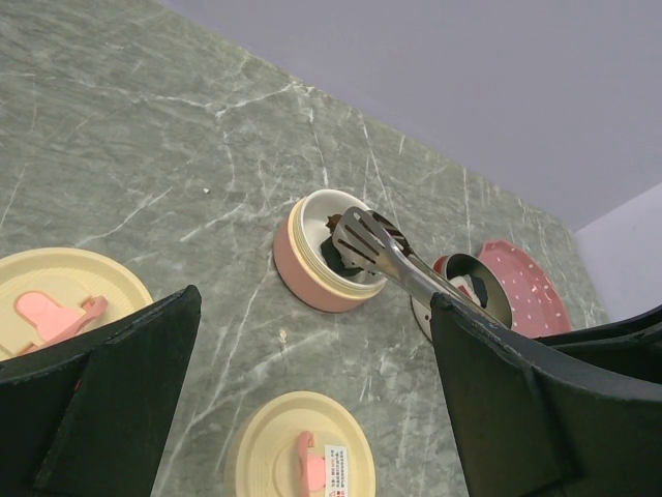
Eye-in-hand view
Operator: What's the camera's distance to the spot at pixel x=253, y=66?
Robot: 54.5 centimeters.
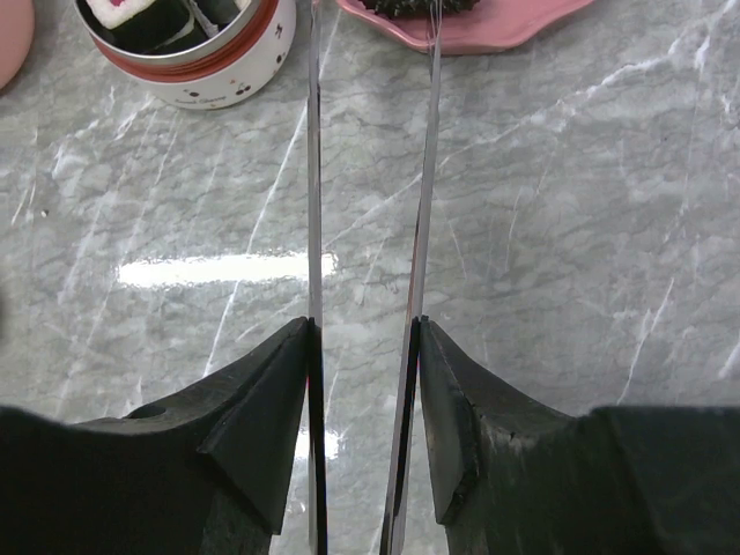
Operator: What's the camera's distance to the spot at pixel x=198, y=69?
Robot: 24.1 centimeters.
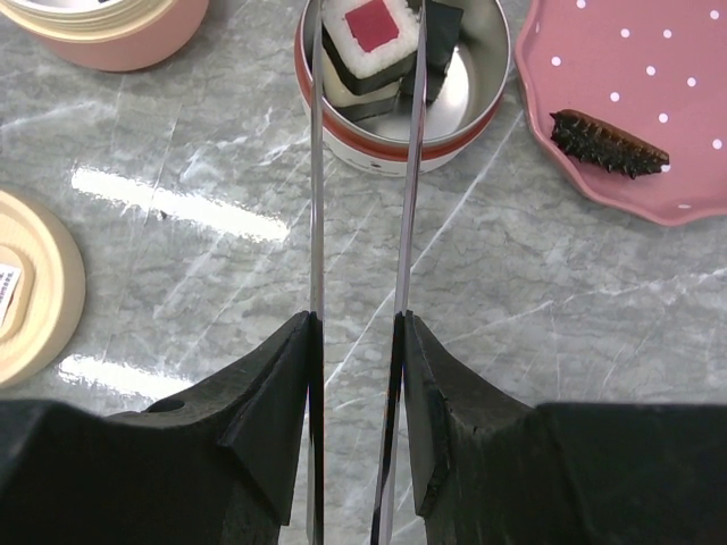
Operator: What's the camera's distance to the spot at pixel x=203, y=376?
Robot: 26.1 centimeters.
